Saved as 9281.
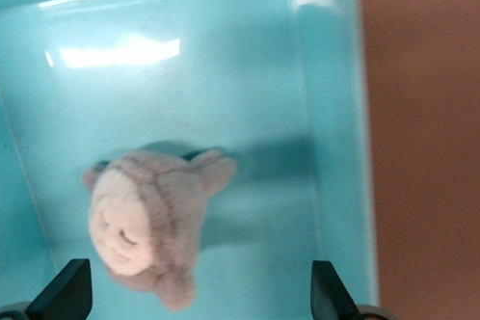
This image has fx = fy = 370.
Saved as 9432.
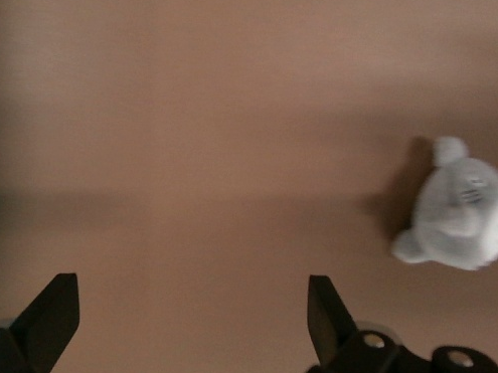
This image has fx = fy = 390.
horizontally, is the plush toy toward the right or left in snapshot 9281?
left
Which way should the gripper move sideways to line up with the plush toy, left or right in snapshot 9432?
right
